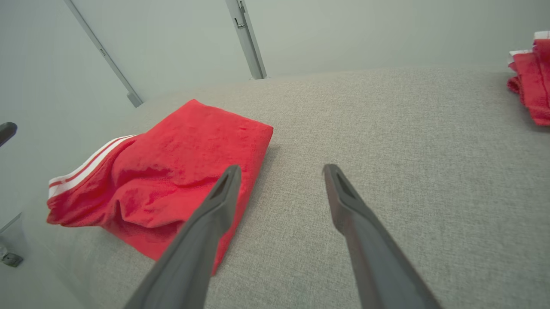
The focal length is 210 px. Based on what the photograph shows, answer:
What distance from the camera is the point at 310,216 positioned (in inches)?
7.53

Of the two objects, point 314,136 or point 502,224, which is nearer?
point 502,224

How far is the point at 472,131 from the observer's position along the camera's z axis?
19.9cm

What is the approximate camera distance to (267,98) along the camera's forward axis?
15.04 inches

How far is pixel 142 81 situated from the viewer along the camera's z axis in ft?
3.759

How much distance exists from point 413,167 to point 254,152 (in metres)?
0.152

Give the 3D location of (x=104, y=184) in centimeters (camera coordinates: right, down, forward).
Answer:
(-18.5, 3.4, 22.4)

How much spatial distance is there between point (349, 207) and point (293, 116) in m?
0.240

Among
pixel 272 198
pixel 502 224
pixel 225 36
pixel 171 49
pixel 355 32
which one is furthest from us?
pixel 171 49

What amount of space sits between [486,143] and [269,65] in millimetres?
698

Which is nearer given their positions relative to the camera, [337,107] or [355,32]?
[337,107]

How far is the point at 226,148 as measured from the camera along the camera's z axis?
0.737ft

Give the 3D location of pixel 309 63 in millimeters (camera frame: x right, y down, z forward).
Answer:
(112, -297, 698)

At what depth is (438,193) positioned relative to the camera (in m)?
0.169

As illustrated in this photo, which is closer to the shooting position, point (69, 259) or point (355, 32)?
point (69, 259)

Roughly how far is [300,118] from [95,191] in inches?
10.13

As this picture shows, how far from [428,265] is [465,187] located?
0.073 m

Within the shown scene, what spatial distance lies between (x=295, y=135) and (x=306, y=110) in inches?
2.23

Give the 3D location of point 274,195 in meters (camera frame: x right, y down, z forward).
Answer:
(0.000, 0.044, 0.219)

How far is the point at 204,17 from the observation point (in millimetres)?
737

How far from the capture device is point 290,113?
31.7 cm

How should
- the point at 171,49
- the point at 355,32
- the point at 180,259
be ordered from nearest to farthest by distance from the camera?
1. the point at 180,259
2. the point at 355,32
3. the point at 171,49

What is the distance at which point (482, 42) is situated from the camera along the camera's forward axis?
1.518 feet
